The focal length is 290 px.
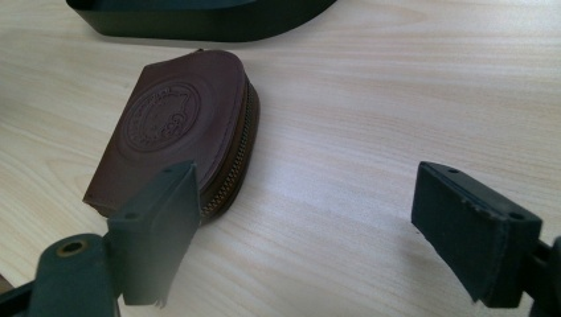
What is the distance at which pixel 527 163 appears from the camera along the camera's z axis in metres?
0.121

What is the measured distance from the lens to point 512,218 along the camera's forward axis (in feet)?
0.203

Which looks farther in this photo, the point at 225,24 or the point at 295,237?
the point at 225,24

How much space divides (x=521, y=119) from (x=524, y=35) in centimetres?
5.2

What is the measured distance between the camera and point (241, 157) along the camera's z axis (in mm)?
151

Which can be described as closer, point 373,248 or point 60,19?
point 373,248

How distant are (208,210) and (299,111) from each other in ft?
0.249

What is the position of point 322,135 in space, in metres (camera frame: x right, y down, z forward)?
(0.023, -0.012, 0.157)

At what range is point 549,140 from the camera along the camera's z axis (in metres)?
0.122

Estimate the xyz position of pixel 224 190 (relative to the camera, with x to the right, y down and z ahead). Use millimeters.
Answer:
(-27, 16, 142)

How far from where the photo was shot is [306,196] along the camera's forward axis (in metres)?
0.144

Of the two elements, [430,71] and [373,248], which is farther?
[430,71]

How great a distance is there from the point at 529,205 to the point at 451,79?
70mm

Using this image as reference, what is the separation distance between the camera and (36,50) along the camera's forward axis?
0.313 m

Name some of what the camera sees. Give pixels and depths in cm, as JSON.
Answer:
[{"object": "pouch", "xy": [176, 124], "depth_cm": 15.4}]

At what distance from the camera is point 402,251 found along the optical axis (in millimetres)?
120

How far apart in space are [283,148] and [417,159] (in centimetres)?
6.8

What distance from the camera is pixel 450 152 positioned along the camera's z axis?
13.2 cm
